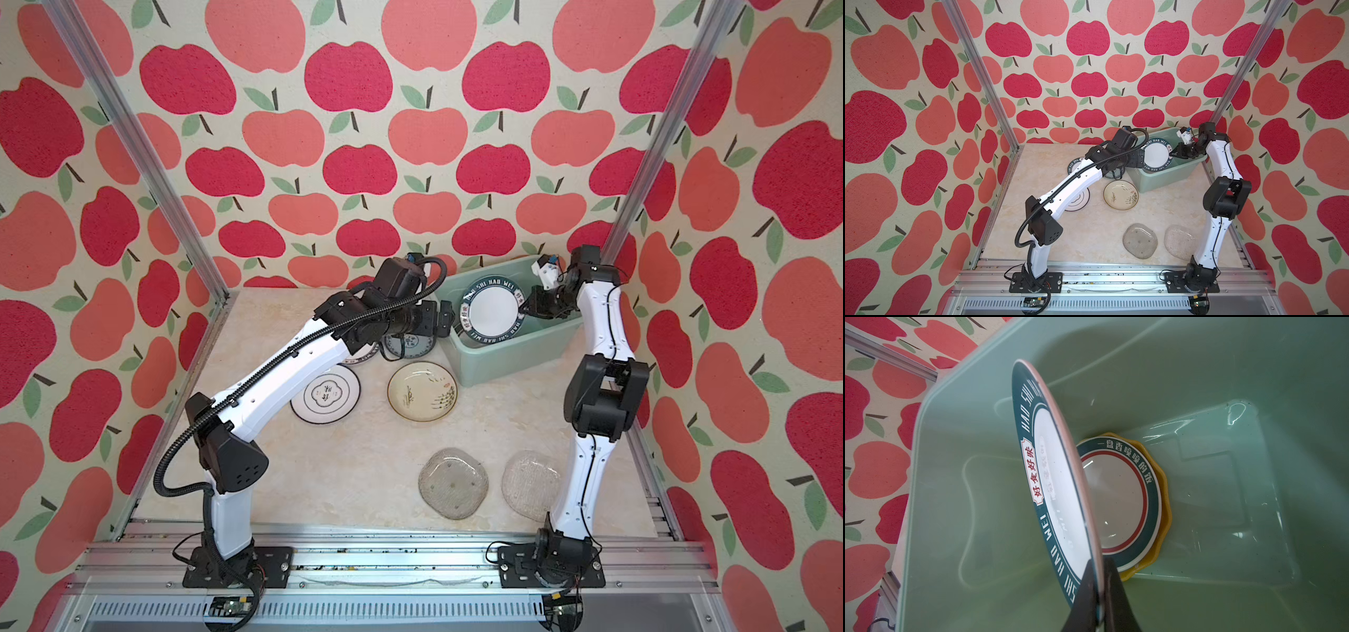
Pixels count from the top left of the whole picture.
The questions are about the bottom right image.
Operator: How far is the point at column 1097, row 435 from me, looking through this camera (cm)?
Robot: Roughly 28.2 cm.
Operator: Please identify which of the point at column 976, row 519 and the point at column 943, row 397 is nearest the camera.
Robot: The point at column 943, row 397.
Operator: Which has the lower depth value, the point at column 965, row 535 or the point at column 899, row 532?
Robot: The point at column 965, row 535.
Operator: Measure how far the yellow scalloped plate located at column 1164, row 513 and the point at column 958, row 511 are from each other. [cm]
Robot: Roughly 23.9 cm.
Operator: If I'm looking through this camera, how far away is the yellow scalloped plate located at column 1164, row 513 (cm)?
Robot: Roughly 21.9 cm.
